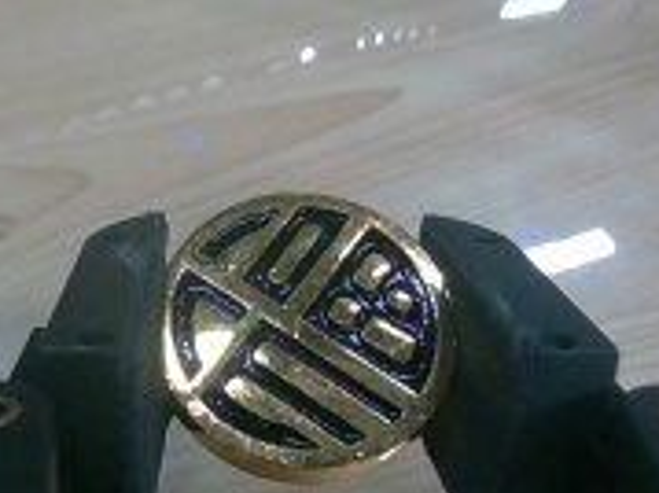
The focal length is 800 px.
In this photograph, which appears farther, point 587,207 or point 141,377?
point 587,207

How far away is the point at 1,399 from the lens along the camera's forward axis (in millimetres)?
69

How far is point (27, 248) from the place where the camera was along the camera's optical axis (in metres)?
0.153

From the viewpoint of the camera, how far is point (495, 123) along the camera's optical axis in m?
0.185

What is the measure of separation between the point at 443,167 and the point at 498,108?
0.073ft

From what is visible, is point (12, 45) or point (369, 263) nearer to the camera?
point (369, 263)

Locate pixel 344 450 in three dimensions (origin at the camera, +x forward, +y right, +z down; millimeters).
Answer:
(87, 1, 22)

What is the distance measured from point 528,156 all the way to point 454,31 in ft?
0.127

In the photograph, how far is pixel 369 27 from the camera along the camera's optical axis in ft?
0.643

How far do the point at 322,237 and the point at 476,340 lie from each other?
0.023m

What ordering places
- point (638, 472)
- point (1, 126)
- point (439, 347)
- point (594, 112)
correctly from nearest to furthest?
point (638, 472) → point (439, 347) → point (1, 126) → point (594, 112)

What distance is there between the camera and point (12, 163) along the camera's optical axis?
0.162 meters

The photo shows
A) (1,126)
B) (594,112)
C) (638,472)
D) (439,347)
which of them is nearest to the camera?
(638,472)

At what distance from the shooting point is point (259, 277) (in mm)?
96

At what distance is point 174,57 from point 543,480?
0.135 meters

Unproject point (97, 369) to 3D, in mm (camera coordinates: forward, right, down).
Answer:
(72, -22, 11)

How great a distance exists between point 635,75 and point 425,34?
0.049 metres

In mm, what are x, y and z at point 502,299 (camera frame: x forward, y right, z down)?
(87, 18, 6)

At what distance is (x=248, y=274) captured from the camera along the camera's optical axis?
0.316 feet

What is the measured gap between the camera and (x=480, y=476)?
8.4cm

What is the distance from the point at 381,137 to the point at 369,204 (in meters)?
0.018

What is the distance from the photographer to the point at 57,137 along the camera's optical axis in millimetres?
167
